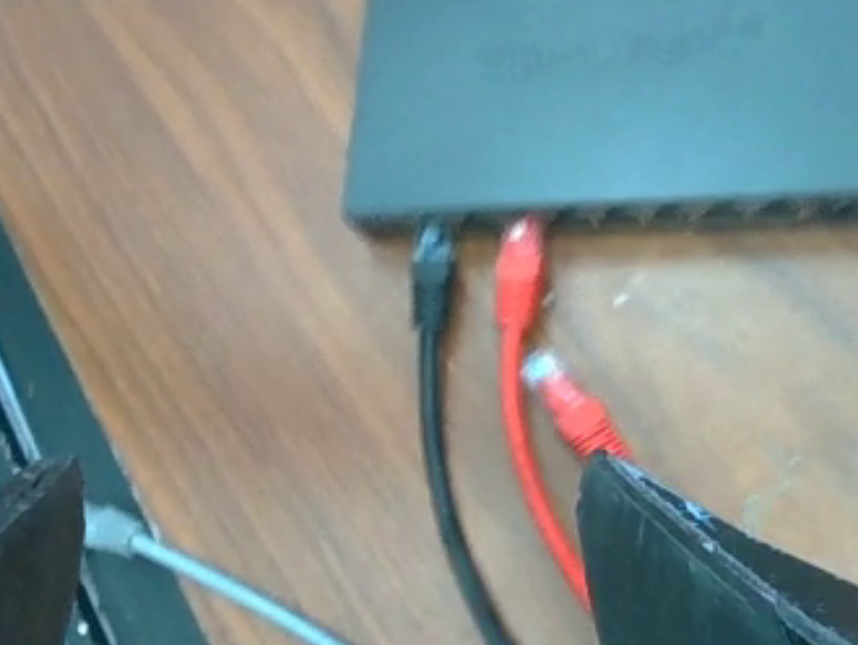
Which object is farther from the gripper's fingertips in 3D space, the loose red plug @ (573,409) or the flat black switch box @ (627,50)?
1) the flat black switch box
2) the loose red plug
1
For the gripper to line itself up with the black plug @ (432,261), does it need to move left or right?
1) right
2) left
1
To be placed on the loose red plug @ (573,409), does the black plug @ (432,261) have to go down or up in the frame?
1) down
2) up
1
